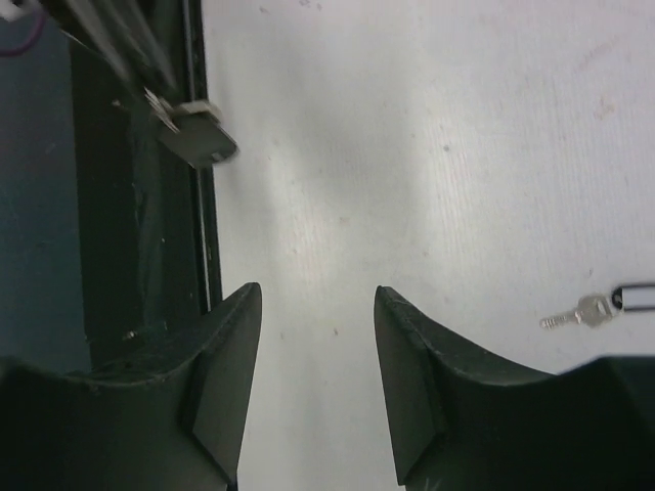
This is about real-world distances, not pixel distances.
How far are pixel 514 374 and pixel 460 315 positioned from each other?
0.290 meters

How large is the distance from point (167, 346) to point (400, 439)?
0.062m

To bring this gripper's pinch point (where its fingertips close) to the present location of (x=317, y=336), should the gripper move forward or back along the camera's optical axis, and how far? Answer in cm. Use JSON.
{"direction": "forward", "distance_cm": 21.6}

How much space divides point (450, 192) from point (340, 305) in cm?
13.8

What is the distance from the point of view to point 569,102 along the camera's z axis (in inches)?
13.10

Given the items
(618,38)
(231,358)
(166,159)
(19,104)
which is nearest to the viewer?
(231,358)

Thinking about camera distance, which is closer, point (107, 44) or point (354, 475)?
point (107, 44)

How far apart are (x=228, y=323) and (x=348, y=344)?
0.270 metres

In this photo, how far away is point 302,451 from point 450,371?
339 mm

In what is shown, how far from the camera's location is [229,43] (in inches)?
15.80

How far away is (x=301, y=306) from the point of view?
0.371 m

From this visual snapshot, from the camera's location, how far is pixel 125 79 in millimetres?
121

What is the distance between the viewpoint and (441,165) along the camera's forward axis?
352 millimetres

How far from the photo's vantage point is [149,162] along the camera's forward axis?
412mm

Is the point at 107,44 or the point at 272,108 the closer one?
the point at 107,44

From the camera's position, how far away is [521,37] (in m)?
0.344

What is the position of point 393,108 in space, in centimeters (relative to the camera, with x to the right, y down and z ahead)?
(6.2, -12.2, 36.3)

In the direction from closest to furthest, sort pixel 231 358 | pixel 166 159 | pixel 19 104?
pixel 231 358, pixel 166 159, pixel 19 104

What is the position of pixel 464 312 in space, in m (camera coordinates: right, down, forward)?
(0.118, 0.058, 0.341)

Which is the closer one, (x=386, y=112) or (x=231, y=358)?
(x=231, y=358)

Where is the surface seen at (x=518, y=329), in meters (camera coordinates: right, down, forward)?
(0.159, 0.071, 0.331)

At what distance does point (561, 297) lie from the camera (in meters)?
0.325

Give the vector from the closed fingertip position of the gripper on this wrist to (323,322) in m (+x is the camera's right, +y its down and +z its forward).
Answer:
(0.002, 0.052, 0.216)

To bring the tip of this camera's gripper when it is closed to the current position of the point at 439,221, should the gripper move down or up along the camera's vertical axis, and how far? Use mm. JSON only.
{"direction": "up", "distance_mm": 38}

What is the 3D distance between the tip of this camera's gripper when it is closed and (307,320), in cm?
22.5

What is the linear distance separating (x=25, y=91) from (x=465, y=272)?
511 mm

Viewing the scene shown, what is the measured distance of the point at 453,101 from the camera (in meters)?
0.352
